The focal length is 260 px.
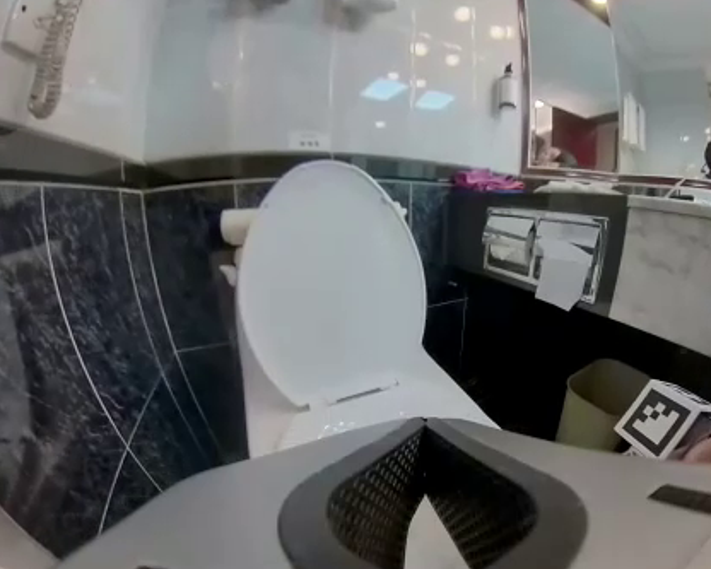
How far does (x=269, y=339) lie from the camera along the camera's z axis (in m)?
0.455

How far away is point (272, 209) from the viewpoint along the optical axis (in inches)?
17.70

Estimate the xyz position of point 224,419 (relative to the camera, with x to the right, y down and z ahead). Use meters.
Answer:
(-0.422, 0.410, 0.748)

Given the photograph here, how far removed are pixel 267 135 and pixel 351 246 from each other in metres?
0.365

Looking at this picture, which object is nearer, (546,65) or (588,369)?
(588,369)

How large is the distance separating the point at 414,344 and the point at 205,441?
27.34 inches

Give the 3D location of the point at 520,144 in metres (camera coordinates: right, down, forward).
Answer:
(0.591, -0.543, 0.768)

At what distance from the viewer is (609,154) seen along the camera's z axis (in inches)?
23.66

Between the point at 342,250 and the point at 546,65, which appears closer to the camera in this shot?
the point at 342,250

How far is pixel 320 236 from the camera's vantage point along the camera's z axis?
479mm

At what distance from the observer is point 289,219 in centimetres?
46.2

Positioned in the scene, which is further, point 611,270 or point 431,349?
point 431,349

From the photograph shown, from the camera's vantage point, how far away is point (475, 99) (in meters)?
0.681

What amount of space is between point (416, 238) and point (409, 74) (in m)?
0.490

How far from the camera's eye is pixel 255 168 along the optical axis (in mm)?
599

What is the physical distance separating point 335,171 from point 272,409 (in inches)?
18.27

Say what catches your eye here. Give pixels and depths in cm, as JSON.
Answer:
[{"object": "lid", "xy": [329, 282], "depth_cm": 48.7}]

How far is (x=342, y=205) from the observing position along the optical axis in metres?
0.486
